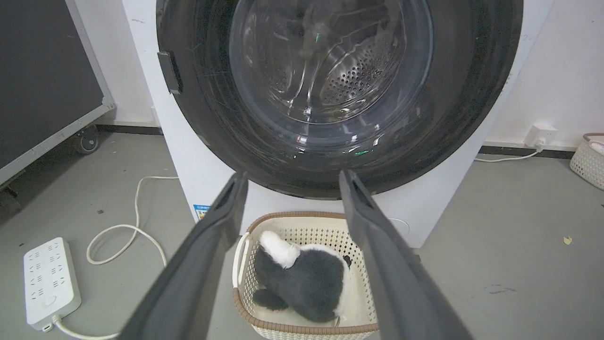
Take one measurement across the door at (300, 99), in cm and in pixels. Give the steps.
Real size ≈ 48.0 cm
Edge pixels: (176, 99), (495, 99)
Size in pixels = 495 - 176 = 319 px
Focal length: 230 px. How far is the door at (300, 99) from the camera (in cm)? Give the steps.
Distance from the camera = focal length · real size / size in pixels = 230 · 48.0 / 319 = 34.6 cm
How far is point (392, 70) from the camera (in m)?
0.383
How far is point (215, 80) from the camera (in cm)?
36.9
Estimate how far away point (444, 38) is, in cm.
30.3
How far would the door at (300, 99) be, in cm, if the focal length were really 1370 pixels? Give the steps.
Distance from the camera = focal length · real size / size in pixels = 1370 · 48.0 / 319 = 206.1 cm
